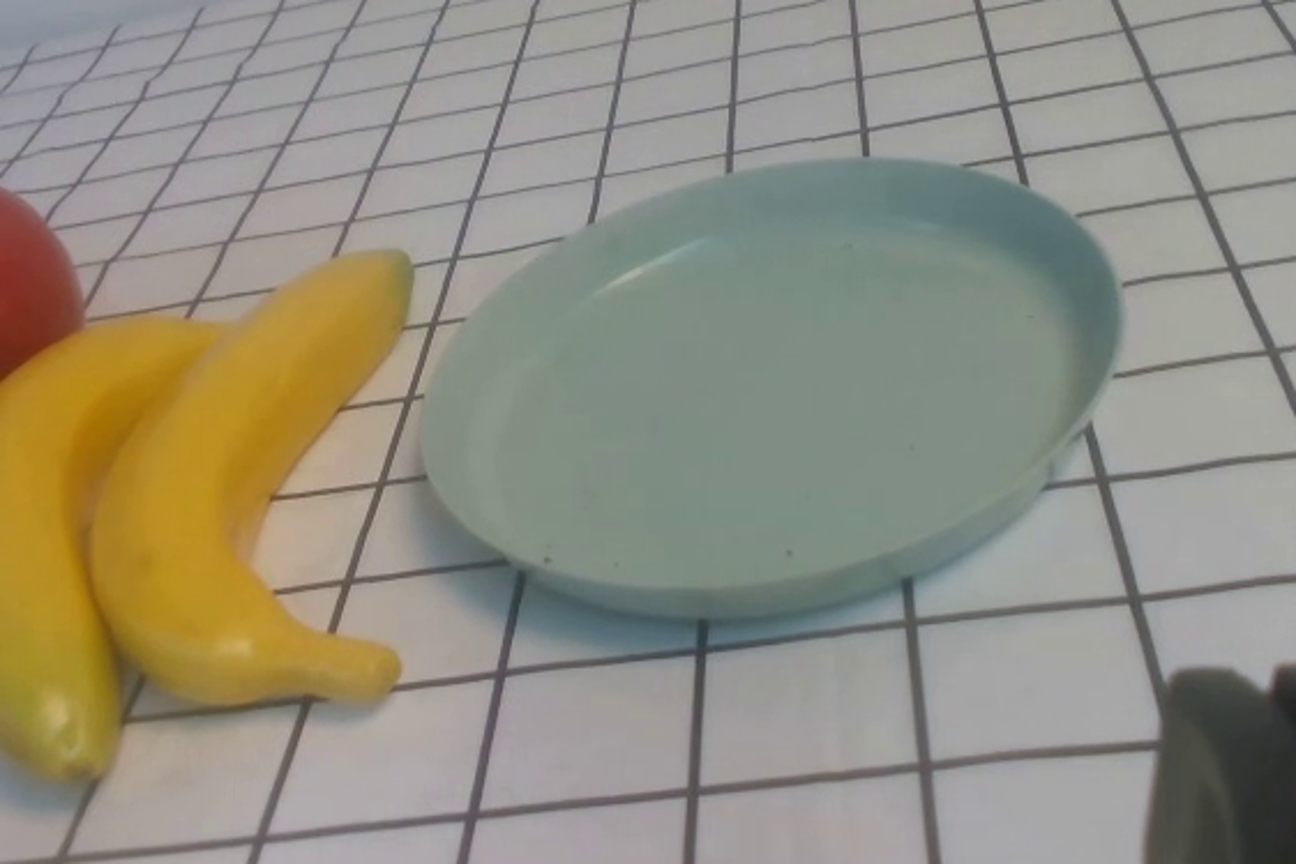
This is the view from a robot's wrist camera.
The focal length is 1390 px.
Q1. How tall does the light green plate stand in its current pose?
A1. 17 mm.

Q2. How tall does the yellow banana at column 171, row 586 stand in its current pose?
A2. 40 mm.

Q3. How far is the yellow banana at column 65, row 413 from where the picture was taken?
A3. 401 mm.

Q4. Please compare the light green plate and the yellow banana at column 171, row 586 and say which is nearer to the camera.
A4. The yellow banana.

